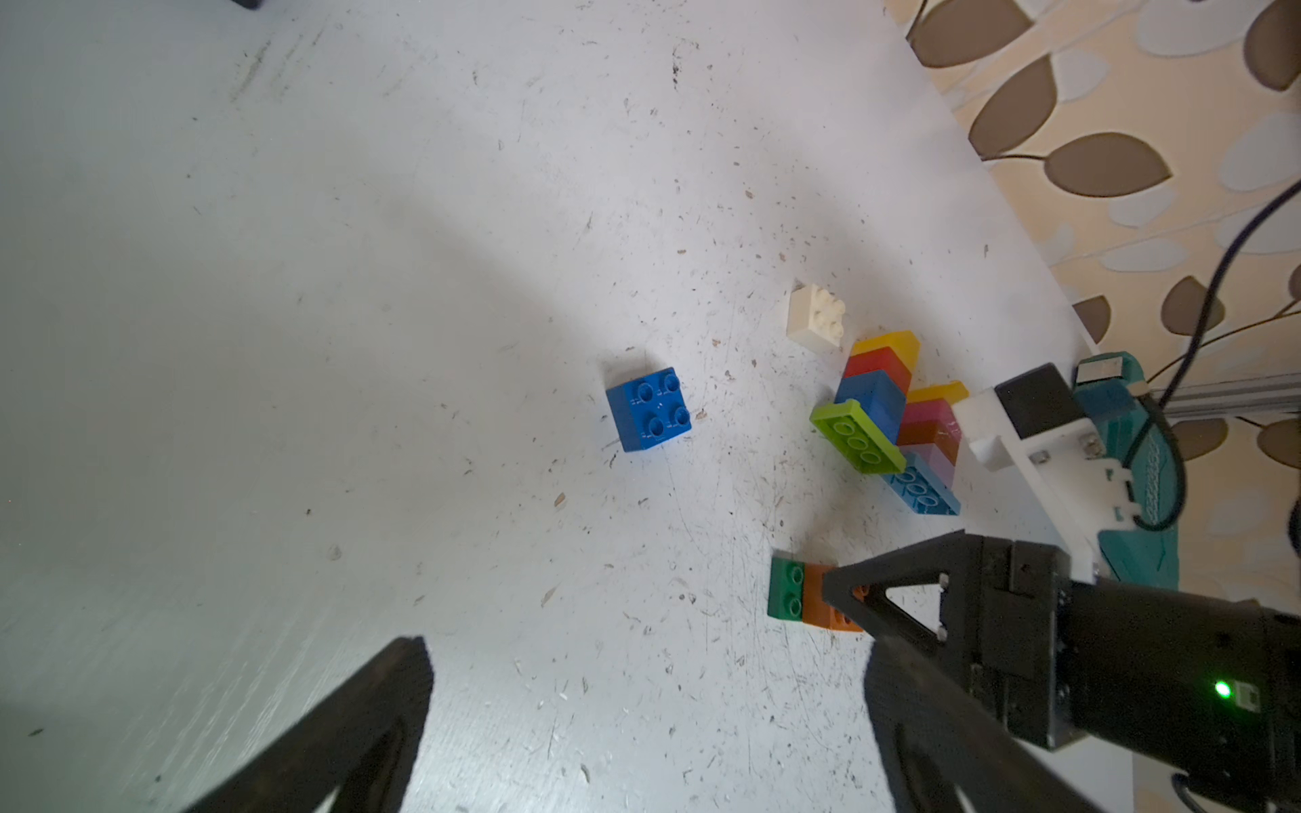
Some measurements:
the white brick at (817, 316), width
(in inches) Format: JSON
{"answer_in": 1.5}

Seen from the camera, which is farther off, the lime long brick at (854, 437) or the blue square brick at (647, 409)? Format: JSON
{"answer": "lime long brick"}

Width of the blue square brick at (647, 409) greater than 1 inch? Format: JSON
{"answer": true}

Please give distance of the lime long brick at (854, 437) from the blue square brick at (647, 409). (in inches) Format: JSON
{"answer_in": 6.3}

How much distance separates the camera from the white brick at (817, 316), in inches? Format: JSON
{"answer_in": 11.5}

